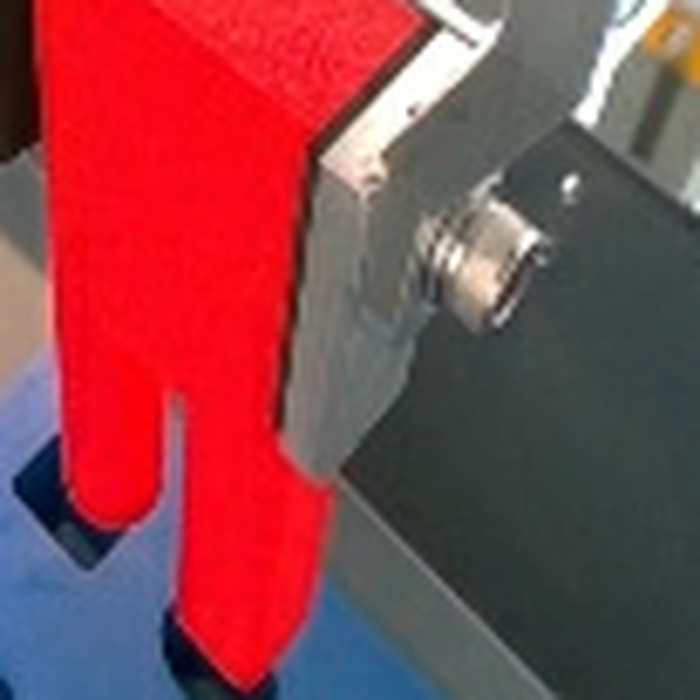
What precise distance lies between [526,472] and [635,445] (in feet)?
0.140

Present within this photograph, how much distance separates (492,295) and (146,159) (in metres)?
0.046

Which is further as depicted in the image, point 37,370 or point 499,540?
point 499,540

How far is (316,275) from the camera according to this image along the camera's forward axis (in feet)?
0.396

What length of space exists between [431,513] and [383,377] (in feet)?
1.057

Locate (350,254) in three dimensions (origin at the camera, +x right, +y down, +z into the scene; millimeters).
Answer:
(0, -7, 115)

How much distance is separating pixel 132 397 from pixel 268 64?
7.2 cm

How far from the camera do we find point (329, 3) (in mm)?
123

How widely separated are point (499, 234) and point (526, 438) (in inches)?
12.22

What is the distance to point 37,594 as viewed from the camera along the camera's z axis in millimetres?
360

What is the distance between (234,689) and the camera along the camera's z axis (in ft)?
1.315

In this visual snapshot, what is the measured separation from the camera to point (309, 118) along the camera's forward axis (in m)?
0.114

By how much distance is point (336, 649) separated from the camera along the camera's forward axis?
0.373 metres

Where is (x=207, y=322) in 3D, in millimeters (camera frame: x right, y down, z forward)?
(-19, -3, 141)

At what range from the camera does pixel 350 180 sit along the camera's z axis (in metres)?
0.110

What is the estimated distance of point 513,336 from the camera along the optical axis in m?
0.411

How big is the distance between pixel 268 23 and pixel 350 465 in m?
0.352

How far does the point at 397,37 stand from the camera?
0.394 feet

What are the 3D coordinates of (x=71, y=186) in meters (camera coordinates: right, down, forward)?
(-0.039, -0.018, 0.148)
